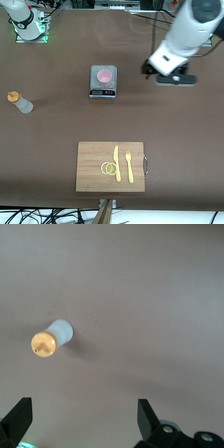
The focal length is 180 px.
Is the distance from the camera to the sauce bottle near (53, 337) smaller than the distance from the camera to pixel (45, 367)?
yes

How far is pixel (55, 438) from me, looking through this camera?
60.3 cm

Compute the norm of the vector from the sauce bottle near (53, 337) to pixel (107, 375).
24.5 cm

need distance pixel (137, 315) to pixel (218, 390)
34.5 cm

